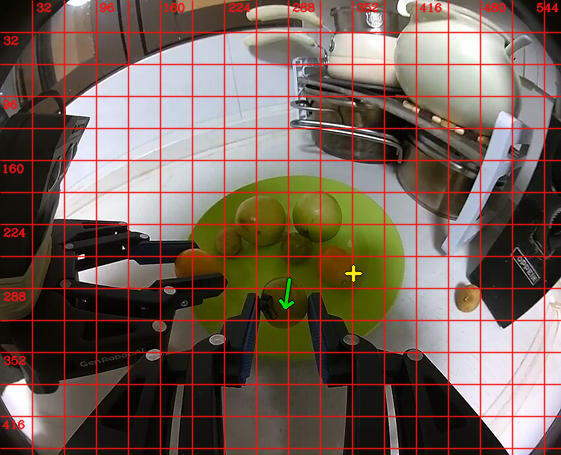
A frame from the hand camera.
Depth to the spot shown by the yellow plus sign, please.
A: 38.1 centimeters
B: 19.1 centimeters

B

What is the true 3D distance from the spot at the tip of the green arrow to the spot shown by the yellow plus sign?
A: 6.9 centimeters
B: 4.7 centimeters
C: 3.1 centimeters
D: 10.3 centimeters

D

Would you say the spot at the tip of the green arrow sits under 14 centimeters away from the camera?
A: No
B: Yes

B

